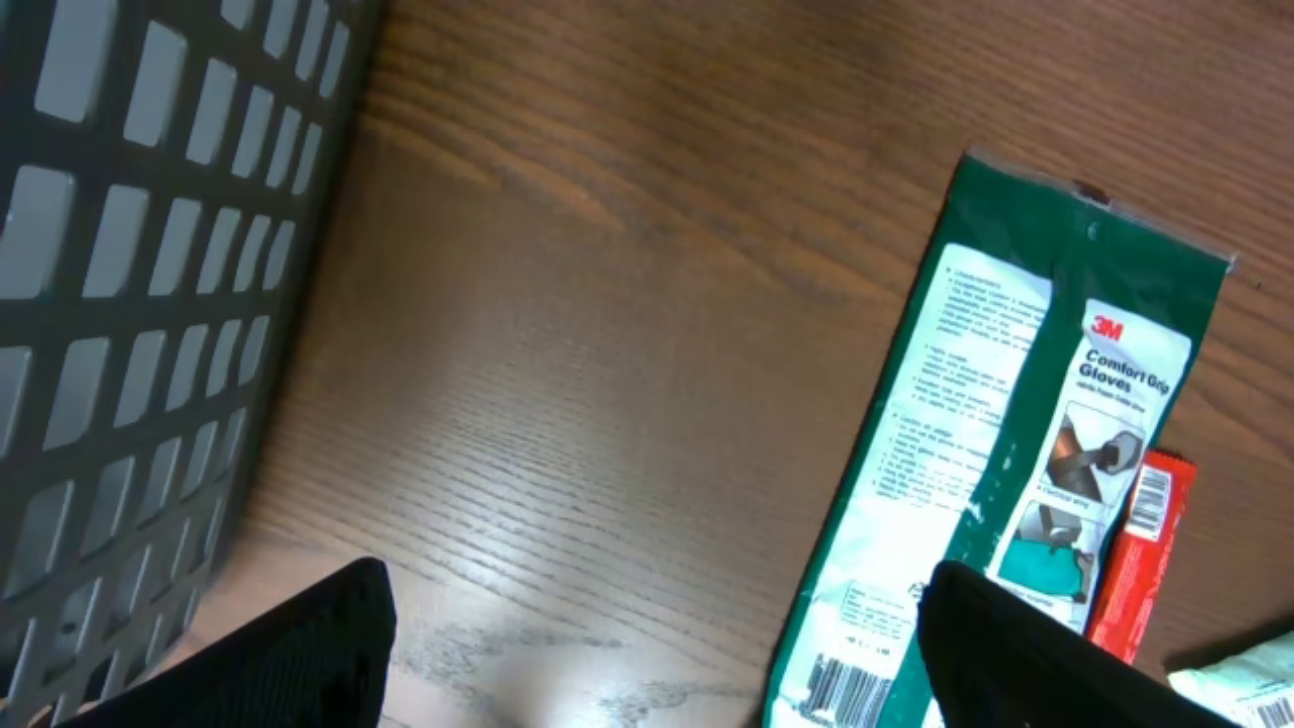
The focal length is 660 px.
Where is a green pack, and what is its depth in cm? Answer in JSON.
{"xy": [1054, 324], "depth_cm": 29.0}
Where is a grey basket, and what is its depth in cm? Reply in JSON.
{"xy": [176, 100], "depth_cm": 15.2}
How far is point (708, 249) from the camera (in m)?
0.294
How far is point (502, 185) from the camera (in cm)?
28.8
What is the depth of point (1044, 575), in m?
0.295
